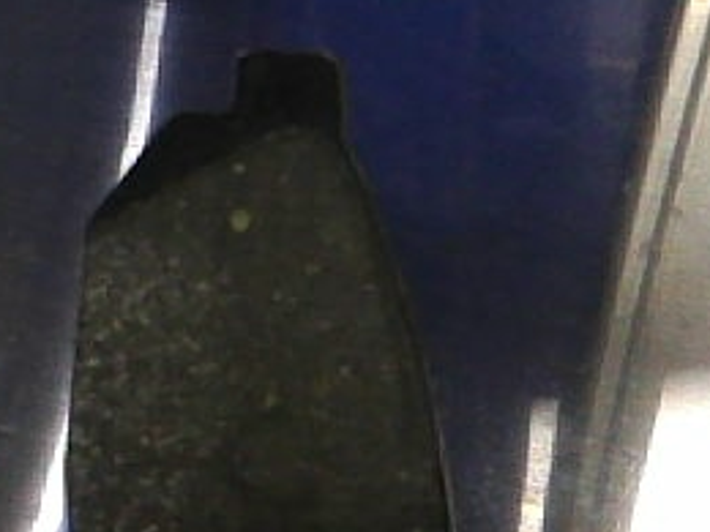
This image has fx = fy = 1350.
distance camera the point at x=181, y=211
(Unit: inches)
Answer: 4.6
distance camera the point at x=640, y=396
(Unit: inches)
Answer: 14.0
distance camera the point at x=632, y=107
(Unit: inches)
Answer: 16.9
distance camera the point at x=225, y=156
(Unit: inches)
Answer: 4.7
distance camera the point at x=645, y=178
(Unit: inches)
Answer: 16.1
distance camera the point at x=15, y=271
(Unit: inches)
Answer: 14.9
